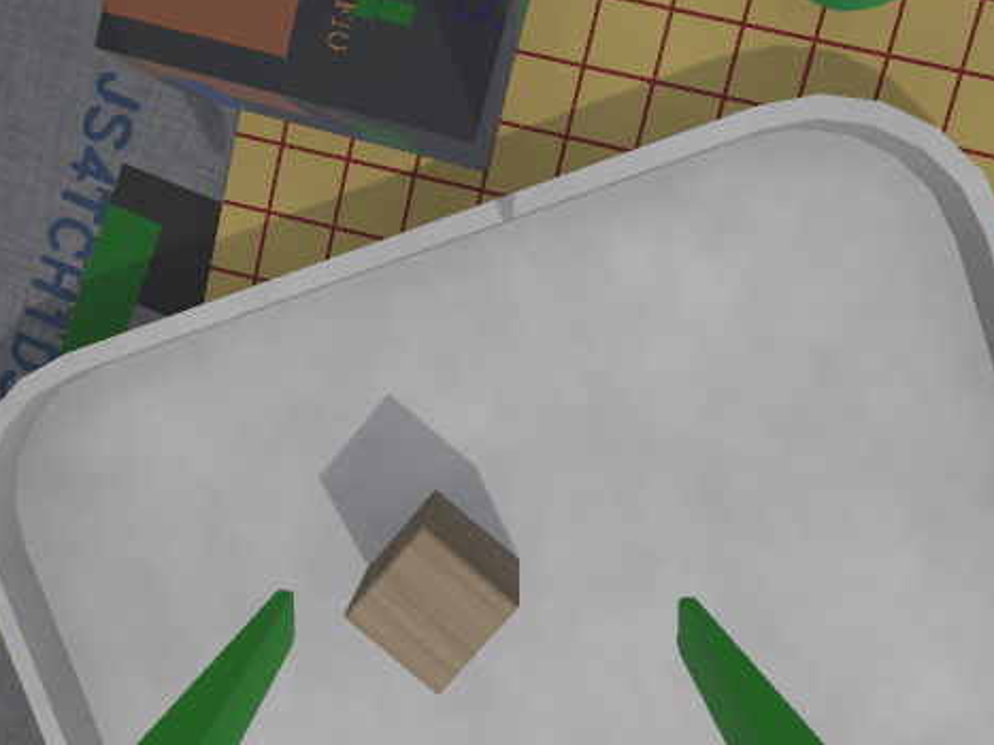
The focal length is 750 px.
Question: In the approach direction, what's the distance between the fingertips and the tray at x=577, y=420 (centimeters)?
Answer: Around 9.4 centimeters forward.

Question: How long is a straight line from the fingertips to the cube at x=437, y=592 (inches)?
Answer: Close to 2.7 inches.

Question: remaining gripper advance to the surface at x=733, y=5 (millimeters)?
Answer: About 94 millimeters, forward only.

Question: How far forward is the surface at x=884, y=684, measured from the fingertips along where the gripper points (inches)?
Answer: Around 3.6 inches forward.

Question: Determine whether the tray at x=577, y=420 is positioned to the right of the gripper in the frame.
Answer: yes

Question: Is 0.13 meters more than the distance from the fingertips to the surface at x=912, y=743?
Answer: no

